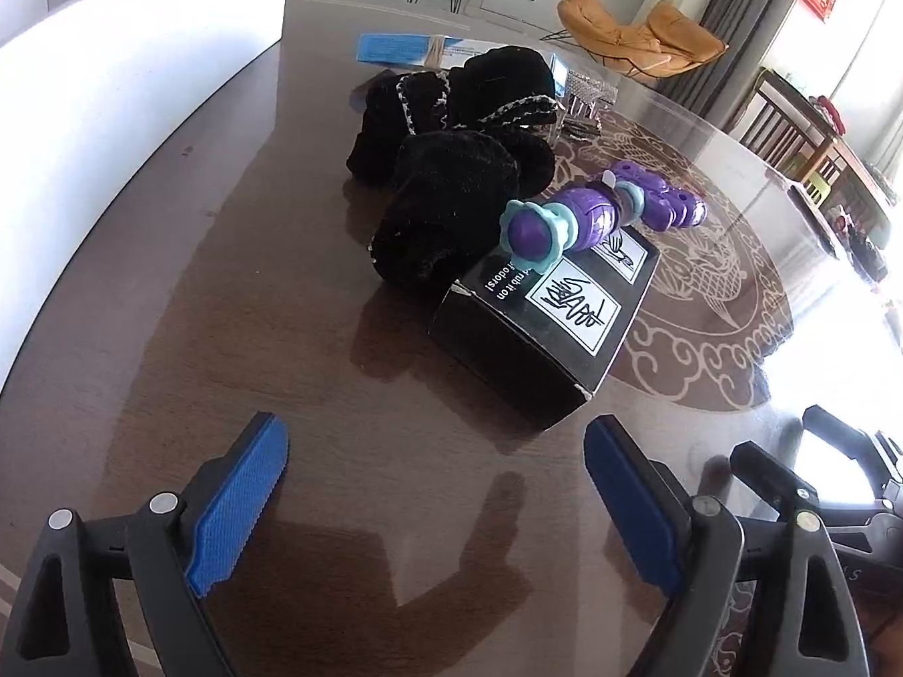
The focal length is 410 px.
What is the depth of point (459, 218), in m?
0.118
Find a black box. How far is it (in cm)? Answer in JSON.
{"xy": [543, 339], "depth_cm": 11.1}
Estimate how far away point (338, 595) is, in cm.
8.8
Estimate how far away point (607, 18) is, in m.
1.542
